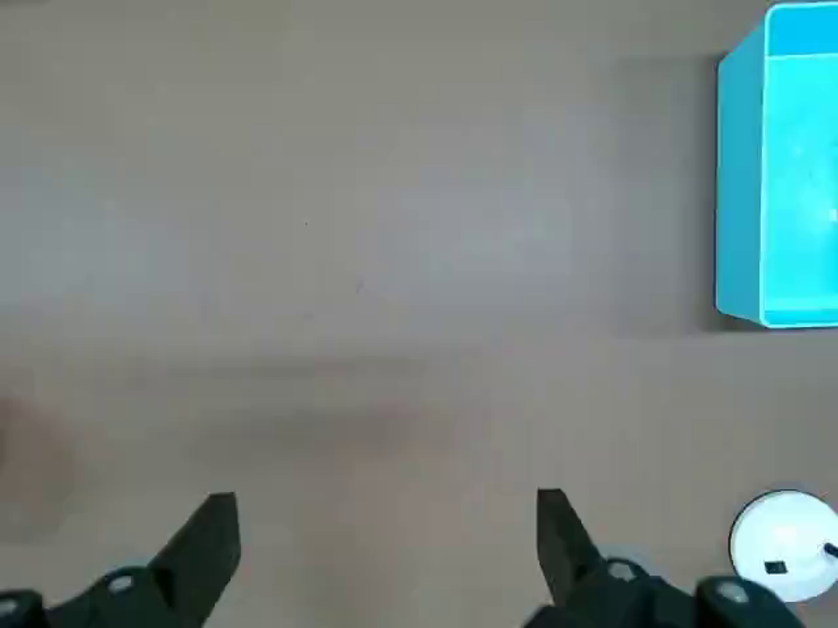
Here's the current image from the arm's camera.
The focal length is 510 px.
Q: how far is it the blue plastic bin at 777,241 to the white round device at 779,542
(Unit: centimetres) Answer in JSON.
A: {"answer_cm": 36.3}
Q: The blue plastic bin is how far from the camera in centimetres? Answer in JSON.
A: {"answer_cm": 59.2}
